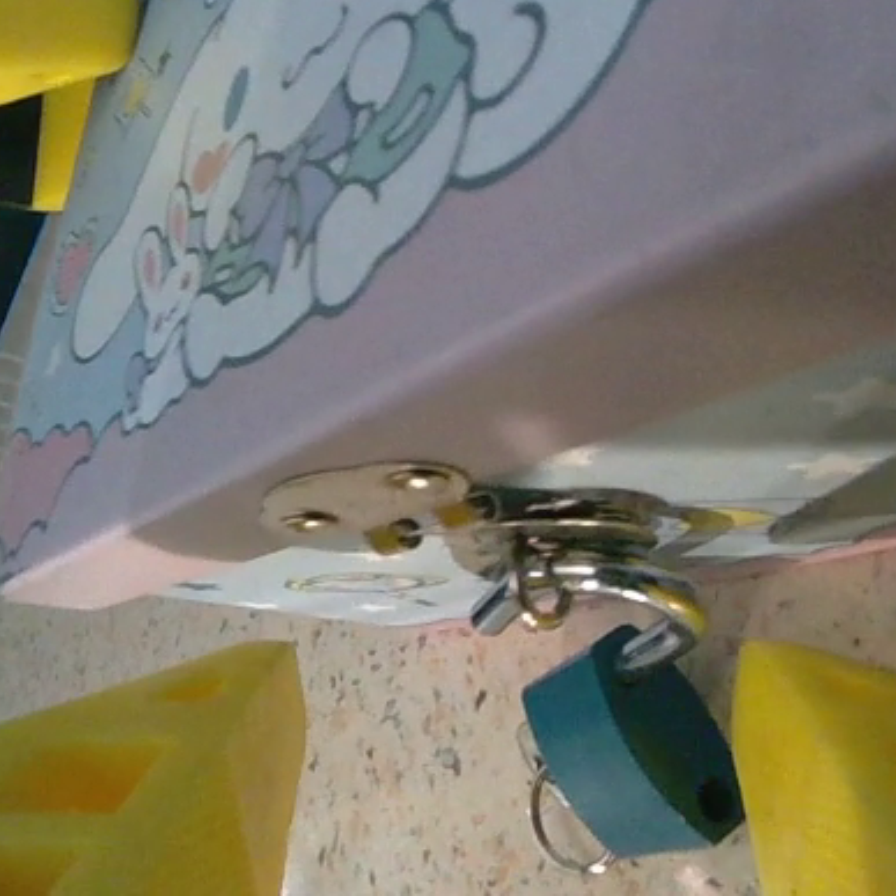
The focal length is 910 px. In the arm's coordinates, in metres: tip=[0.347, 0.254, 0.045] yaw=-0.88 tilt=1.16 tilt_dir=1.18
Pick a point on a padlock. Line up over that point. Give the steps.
Padlock: pixel (628, 758)
Going straight down, the gripper lands at: (638, 701)
Gap right in the image ~ -0.002 m
Gap up in the image ~ -0.007 m
Image right, in the arm's axes = (cos(yaw), sin(yaw)) = (cos(-0.88), sin(-0.88)) = (0.637, -0.771)
Image up, in the arm's axes = (-sin(yaw), cos(yaw)) = (0.771, 0.637)
Move = gap right * image right + gap up * image up = -0.002 * (0.637, -0.771) + (-0.007) * (0.771, 0.637) = (-0.007, -0.003) m
Target = tip + move = (0.347, 0.254) + (-0.007, -0.003) = (0.340, 0.251) m
Distance to move = sqrt((-0.007)**2 + (-0.003)**2) = 0.008 m
Lined up to begin with (within 0.02 m)? 0.008 < 0.02, so yes
